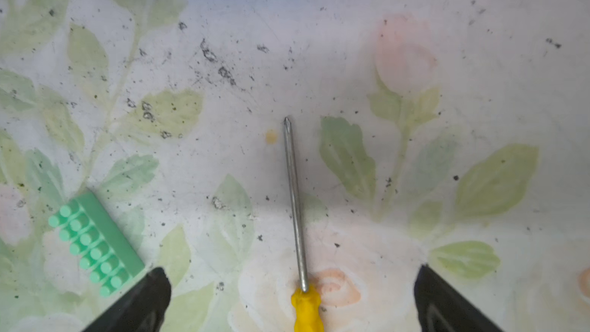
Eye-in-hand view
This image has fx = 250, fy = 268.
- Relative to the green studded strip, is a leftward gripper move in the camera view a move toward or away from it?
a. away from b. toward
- b
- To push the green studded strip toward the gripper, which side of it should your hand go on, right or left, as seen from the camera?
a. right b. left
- b
